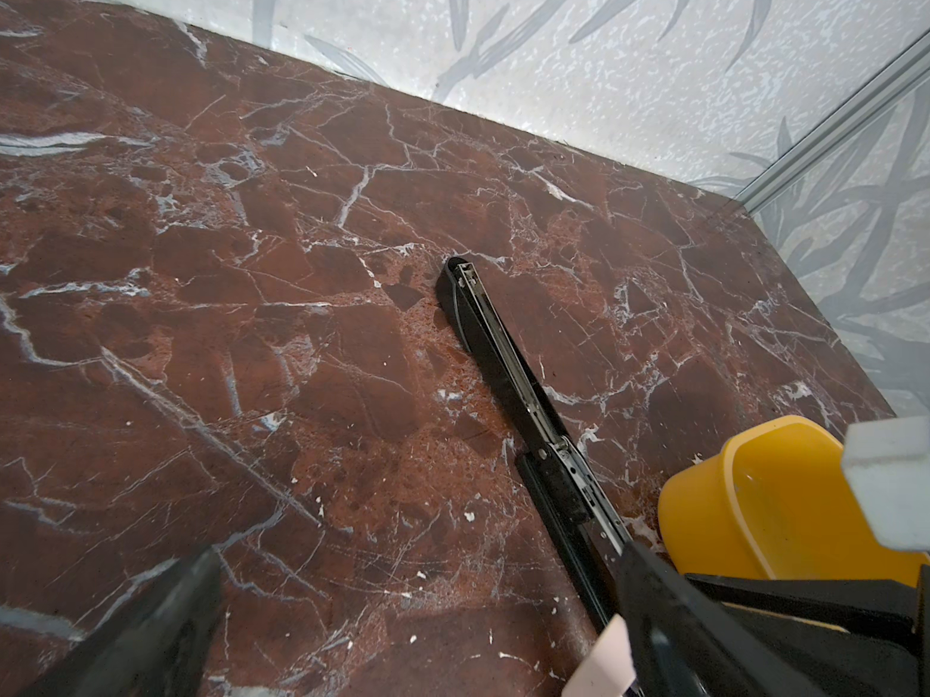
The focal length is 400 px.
Query: Which of left or right would make the claim 'the black stapler at [503, 359] isn't on the gripper's ___' a lie, judging by the camera view?
Result: right
Query: A puck slides from the bin at [776, 508] horizontally toward the left border of the image. Will it go over the image's central vertical line?
Result: yes
Query: If this image were split down the middle into two tiles, which tile would lack the part of the bin at [776, 508], left or right?
Result: left
